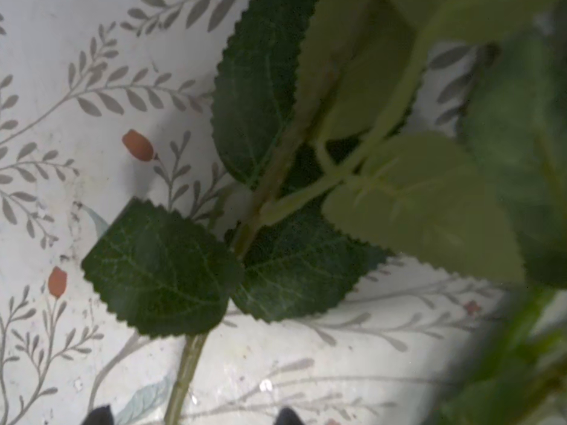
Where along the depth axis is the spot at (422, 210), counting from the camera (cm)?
Roughly 9.6 cm from the viewpoint.
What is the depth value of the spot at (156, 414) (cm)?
The spot at (156, 414) sits about 12.8 cm away.
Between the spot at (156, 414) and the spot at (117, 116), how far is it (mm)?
It's about 90 mm.
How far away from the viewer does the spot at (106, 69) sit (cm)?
I'd say 10.2 cm.
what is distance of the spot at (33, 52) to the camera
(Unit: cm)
It's 10.1 cm away.
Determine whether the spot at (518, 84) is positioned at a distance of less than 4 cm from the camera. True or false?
false
